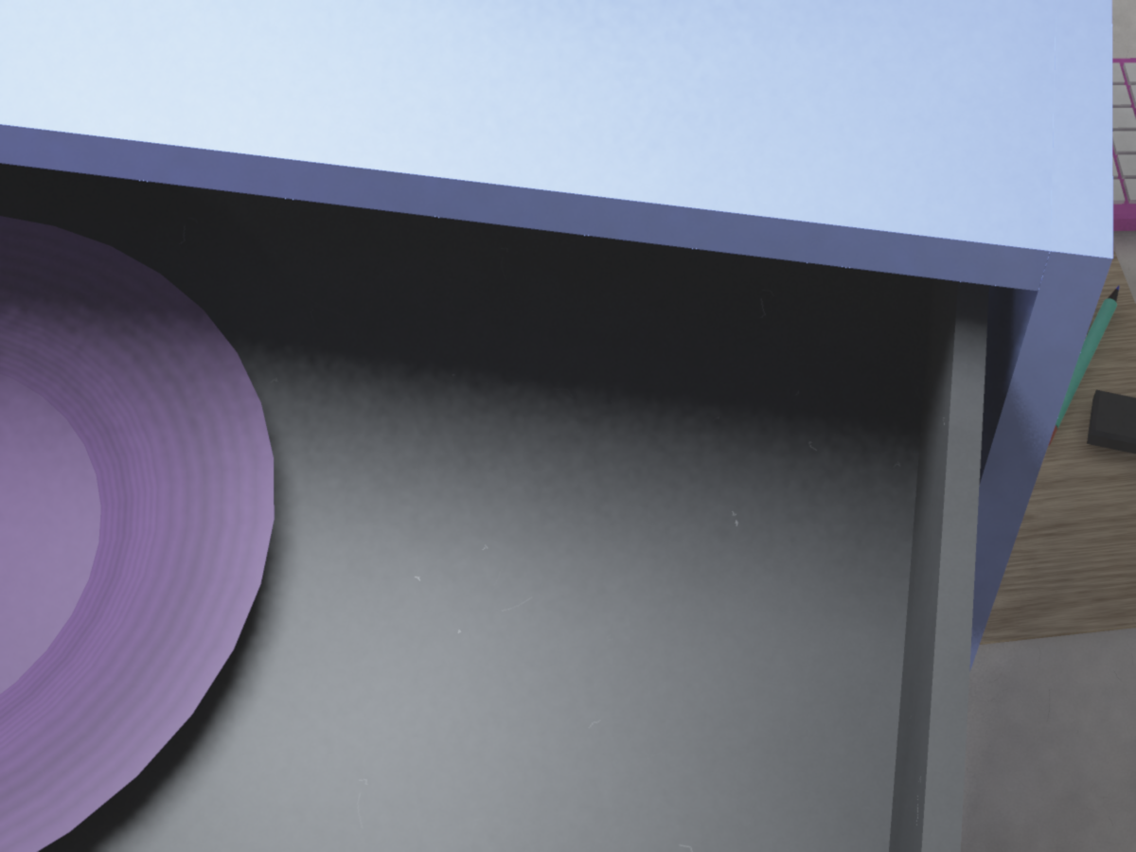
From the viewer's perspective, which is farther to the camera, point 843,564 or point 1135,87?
point 1135,87

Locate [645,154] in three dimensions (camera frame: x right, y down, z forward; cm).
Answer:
(1.9, -6.8, 45.2)

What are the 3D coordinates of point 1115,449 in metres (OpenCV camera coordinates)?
(0.279, 0.012, 0.918)

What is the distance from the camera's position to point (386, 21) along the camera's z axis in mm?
483

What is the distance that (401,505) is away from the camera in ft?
1.675

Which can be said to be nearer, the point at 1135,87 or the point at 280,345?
the point at 280,345

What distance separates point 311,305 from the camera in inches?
21.86

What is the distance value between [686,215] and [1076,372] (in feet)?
1.810

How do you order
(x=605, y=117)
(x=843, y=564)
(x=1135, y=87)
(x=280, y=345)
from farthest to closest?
(x=1135, y=87)
(x=280, y=345)
(x=843, y=564)
(x=605, y=117)

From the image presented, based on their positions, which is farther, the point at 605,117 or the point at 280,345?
the point at 280,345

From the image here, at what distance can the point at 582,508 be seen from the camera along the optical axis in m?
0.509

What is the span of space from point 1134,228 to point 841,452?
0.555 meters

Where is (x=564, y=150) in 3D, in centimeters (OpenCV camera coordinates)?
(-0.1, -6.9, 45.3)

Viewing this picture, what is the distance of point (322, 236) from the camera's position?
0.572 metres

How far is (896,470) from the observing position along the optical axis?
51.6cm

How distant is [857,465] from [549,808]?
0.137 metres

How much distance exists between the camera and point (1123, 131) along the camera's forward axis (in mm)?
1038

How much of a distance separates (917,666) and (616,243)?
0.189 meters

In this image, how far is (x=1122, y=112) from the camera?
1.043 meters

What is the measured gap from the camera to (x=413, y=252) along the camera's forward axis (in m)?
0.568

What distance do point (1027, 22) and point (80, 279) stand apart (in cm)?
28.5

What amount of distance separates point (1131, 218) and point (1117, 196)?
1.5 cm

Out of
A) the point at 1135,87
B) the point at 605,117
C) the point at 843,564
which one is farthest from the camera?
the point at 1135,87
